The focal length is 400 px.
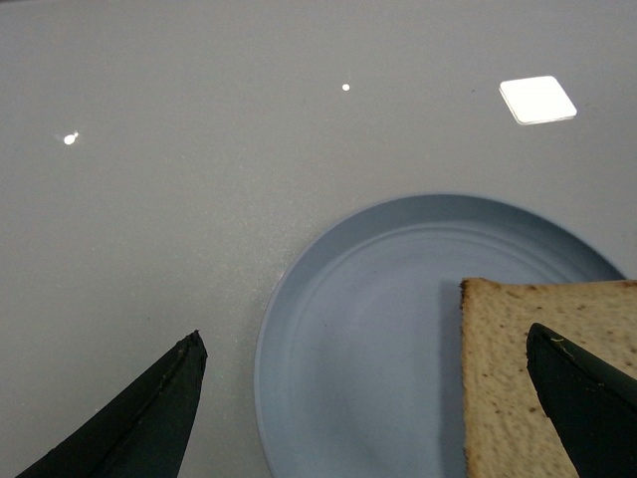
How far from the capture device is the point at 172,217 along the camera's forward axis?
26.7 centimetres

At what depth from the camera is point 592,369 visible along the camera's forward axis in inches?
3.18

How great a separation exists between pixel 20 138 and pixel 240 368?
27.7 cm

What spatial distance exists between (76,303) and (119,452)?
0.209 m

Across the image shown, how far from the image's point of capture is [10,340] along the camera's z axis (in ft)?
0.755

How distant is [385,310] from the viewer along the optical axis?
220 mm

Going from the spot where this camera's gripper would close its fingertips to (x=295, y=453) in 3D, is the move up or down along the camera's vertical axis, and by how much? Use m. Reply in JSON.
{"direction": "down", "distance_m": 0.075}

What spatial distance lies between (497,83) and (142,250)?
29.6 centimetres

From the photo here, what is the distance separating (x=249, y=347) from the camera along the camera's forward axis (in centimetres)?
21.6

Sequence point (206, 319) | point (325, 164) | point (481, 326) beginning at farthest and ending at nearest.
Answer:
point (325, 164) → point (206, 319) → point (481, 326)

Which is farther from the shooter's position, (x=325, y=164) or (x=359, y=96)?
(x=359, y=96)

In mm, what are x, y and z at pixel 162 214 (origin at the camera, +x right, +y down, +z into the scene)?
(-106, -20, 269)

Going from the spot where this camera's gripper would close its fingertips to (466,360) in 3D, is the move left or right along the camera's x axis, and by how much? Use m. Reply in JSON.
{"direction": "right", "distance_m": 0.060}

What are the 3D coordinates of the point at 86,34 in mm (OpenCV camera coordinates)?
(-236, -212, 398)

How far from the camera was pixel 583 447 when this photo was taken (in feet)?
0.270

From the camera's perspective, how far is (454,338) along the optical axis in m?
0.210

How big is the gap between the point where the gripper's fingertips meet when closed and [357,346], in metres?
0.113

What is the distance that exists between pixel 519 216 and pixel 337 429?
15.0cm

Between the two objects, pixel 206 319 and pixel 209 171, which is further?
pixel 209 171

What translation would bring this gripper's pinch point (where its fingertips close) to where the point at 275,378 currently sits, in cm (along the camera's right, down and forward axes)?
(-3.0, 4.5, 9.4)

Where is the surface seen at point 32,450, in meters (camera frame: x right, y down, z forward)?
(-0.144, 0.104, 0.199)

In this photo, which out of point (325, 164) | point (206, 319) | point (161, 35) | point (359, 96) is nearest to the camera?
point (206, 319)

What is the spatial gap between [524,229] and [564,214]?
4.8cm

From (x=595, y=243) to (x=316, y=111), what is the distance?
0.696 ft

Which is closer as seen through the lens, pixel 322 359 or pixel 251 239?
pixel 322 359

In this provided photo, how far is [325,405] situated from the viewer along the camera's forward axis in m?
0.195

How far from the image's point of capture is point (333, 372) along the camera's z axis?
0.203m
